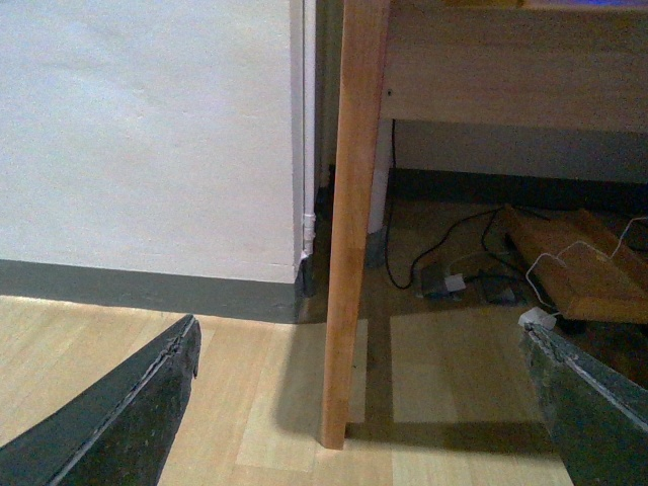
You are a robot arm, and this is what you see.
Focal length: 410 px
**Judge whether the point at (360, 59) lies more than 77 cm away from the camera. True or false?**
False

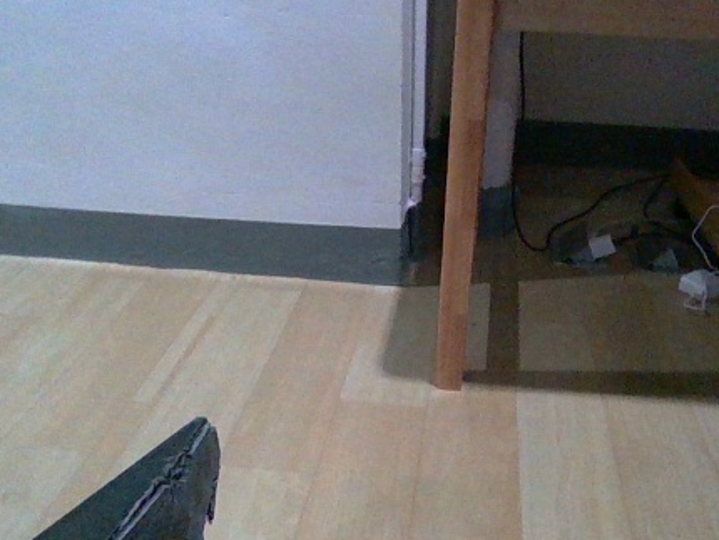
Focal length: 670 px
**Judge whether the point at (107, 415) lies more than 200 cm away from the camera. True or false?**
False

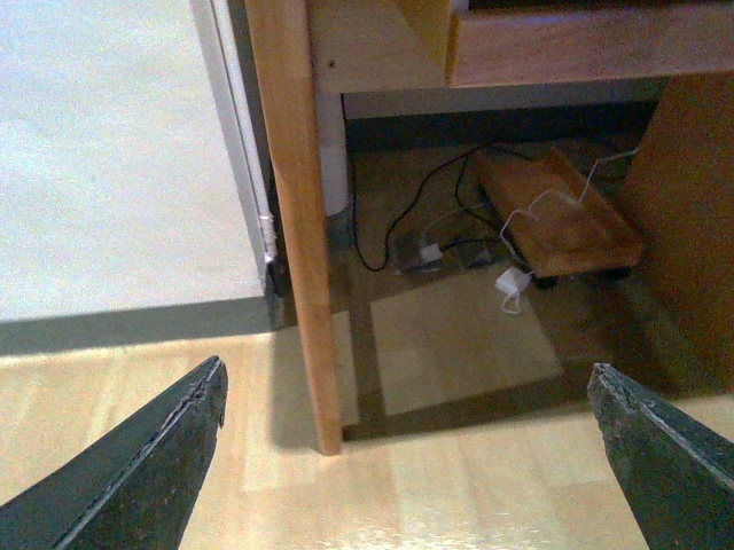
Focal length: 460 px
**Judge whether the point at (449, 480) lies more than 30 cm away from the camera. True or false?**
True

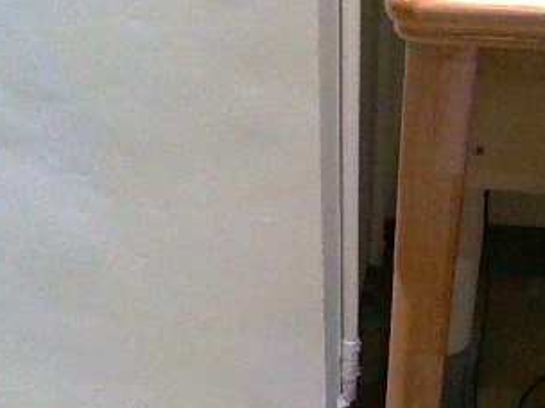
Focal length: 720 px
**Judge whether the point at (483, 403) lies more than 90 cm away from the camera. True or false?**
True

